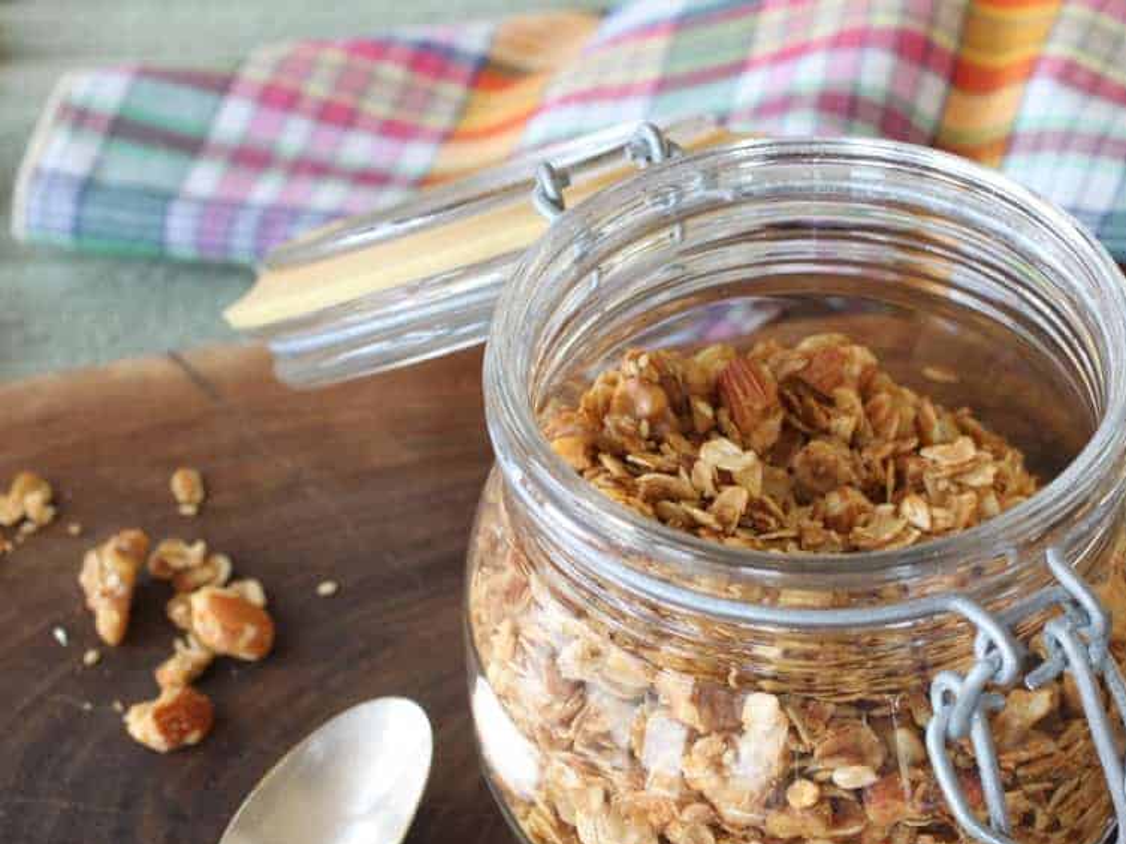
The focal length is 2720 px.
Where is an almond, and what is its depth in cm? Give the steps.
Pixel: (751, 403)
Endpoints: (734, 356), (769, 449)
Span in pixels = √((769 - 734)² + (449 - 356)²) = 99 px
Actual span ≈ 1.7 cm
Distance from the camera = focal length · actual span / span in pixels = 2720 · 1.7 / 99 = 46.7 cm
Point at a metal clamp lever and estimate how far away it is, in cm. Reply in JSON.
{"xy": [1122, 772], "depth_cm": 40.2}
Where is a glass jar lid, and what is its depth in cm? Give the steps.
Pixel: (428, 259)
Endpoints: (262, 341), (708, 117)
Span in pixels = √((708 - 262)² + (341 - 117)²) = 499 px
Actual span ≈ 8.7 cm
Distance from the camera = focal length · actual span / span in pixels = 2720 · 8.7 / 499 = 47.4 cm
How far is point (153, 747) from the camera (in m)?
0.48
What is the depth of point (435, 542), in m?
0.52
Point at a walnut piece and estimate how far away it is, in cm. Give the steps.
Pixel: (114, 581)
Endpoints: (102, 641), (124, 528)
Span in pixels = √((124 - 102)² + (641 - 528)²) = 115 px
Actual span ≈ 2.1 cm
Distance from the camera = focal length · actual span / span in pixels = 2720 · 2.1 / 115 = 49.7 cm
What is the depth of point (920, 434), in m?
0.47
